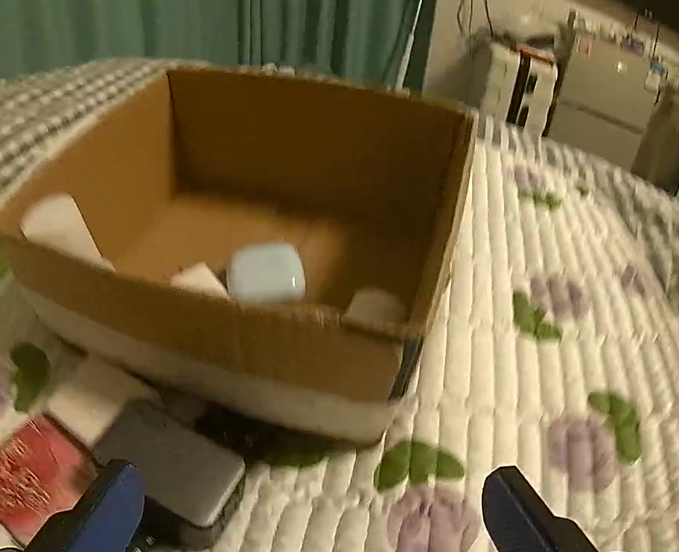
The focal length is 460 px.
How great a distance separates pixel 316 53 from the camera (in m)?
2.08

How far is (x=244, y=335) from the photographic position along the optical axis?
168mm

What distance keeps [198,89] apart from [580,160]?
1.405 ft

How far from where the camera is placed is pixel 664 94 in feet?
5.06

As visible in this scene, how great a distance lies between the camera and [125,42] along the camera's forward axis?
1.28 m

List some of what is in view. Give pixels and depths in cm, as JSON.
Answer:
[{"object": "grey flat box", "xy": [174, 462], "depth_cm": 17.6}, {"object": "open cardboard box", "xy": [241, 331], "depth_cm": 16.8}, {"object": "floral quilt", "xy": [464, 406], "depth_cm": 24.2}, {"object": "pale blue case", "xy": [267, 273], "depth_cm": 28.0}, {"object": "red box", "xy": [33, 469], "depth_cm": 18.9}]

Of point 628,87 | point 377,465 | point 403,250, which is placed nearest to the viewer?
point 377,465

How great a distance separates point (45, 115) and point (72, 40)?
1.02 meters

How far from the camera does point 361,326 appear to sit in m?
0.15

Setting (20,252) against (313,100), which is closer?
(20,252)

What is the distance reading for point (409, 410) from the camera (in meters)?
0.24

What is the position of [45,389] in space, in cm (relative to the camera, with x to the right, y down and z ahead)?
(-18.0, 6.4, 23.4)

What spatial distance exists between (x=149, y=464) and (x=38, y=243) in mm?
110

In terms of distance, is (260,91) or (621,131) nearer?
(260,91)

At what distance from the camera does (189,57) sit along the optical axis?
1700 mm

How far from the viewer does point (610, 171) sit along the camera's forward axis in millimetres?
461

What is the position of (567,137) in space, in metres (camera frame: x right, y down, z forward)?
(0.891, -0.567, 1.595)

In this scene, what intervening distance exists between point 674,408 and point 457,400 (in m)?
0.14
